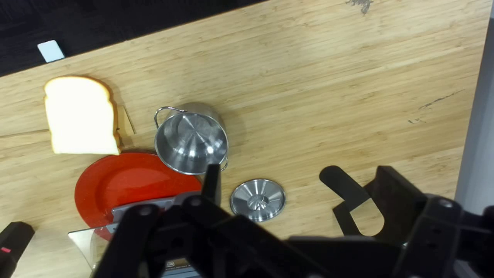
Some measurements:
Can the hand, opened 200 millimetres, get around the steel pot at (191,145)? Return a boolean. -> true
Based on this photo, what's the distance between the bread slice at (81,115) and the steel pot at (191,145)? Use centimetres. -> approx 19 centimetres
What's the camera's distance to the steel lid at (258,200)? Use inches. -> Close to 24 inches.
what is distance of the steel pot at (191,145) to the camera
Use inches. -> Estimated at 21 inches.
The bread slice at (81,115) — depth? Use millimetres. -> Somewhere near 472 millimetres.
